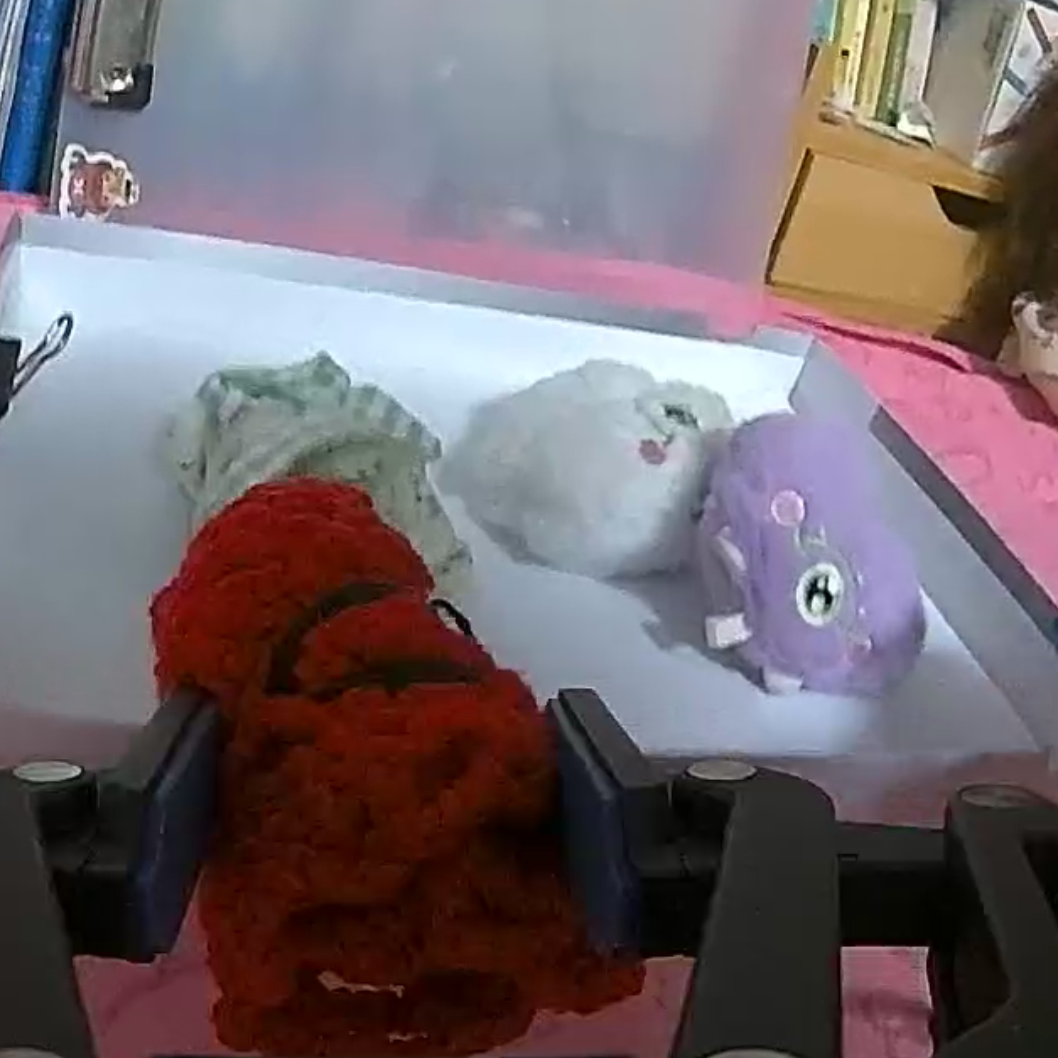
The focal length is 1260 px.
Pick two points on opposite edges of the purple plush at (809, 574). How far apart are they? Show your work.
Real span ≈ 7.3 cm
Opposite edges: (789, 414), (824, 690)
Span in pixels = √((824 - 789)² + (690 - 414)²) = 278 px
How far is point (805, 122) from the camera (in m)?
0.56
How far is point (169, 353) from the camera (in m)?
0.39
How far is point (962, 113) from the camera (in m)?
0.61
